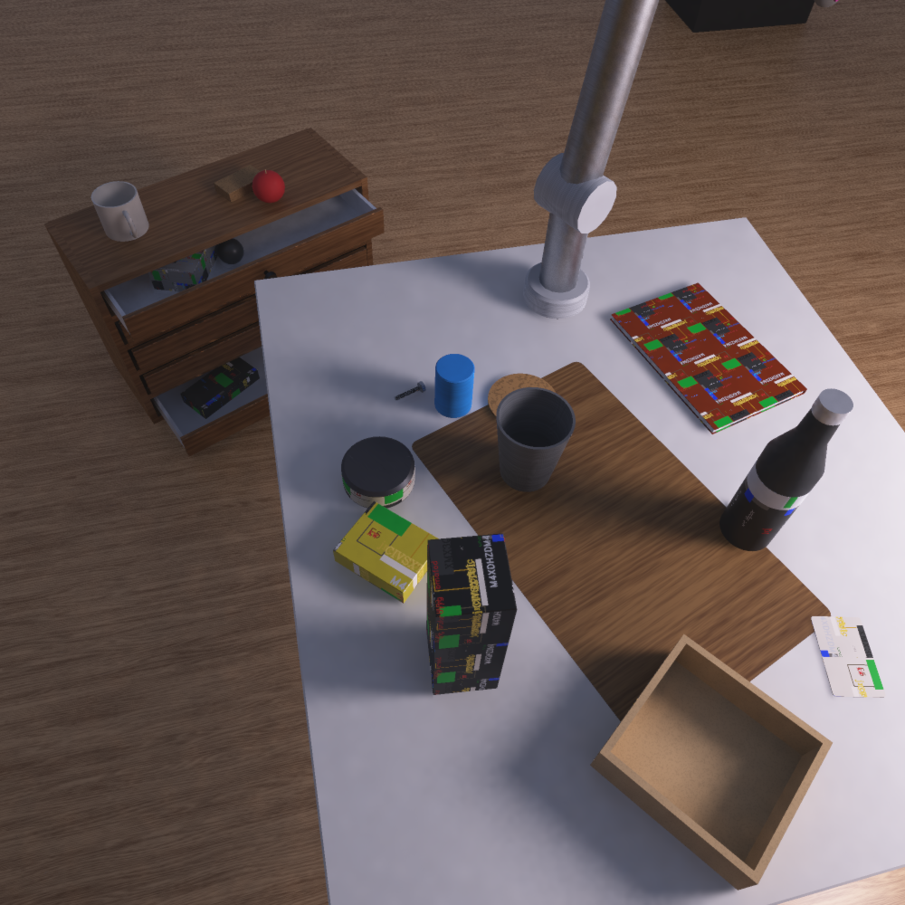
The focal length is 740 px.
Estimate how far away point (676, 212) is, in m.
2.386
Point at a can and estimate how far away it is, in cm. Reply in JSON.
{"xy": [378, 471], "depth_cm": 84.3}
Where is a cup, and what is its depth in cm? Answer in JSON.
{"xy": [533, 428], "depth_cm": 87.7}
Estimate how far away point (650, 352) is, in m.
1.003
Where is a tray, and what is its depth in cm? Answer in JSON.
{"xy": [714, 762], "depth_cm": 70.0}
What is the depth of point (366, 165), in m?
2.480
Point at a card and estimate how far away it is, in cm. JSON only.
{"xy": [847, 657], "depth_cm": 76.8}
